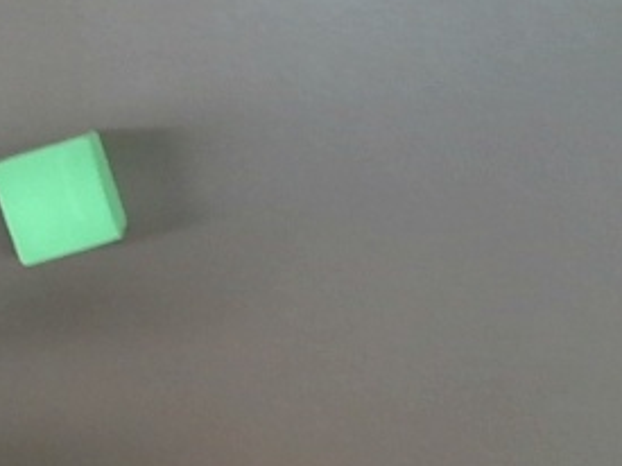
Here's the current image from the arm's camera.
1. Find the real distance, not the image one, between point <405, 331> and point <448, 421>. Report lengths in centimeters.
6.9 cm.
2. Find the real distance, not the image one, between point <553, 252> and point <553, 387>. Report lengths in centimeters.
8.8 cm.
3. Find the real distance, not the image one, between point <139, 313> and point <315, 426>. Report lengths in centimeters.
13.7 cm.
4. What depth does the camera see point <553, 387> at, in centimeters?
58.5 cm.
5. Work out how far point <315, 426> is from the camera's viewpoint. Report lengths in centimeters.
58.1 cm.
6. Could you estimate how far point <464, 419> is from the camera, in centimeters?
58.7 cm.
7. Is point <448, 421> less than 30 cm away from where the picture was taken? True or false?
False.
